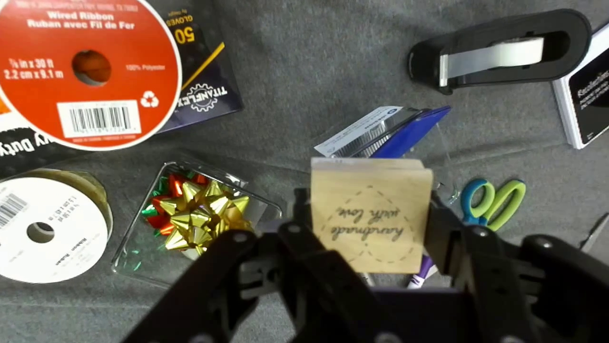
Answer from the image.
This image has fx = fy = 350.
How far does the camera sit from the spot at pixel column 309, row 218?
14.4 cm
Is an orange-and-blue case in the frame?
No
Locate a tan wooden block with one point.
column 371, row 190
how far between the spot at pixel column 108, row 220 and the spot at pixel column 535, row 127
49.2 cm
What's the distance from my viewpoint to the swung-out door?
I don't see the swung-out door anywhere in the frame.
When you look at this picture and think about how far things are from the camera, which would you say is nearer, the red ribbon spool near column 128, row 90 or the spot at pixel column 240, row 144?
The red ribbon spool near column 128, row 90
